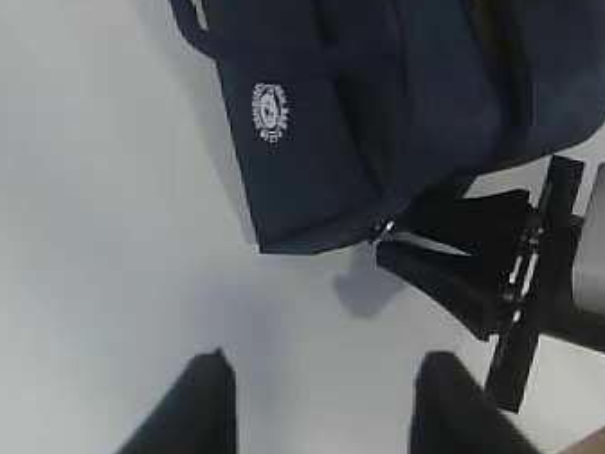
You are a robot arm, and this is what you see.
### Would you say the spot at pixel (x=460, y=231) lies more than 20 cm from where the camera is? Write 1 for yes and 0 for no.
1

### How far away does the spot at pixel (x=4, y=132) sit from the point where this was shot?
46.5 cm

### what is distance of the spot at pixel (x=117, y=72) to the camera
48.7 cm

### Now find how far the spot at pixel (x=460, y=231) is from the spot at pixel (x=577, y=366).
24.8 cm

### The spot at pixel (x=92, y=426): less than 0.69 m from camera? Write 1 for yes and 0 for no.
1

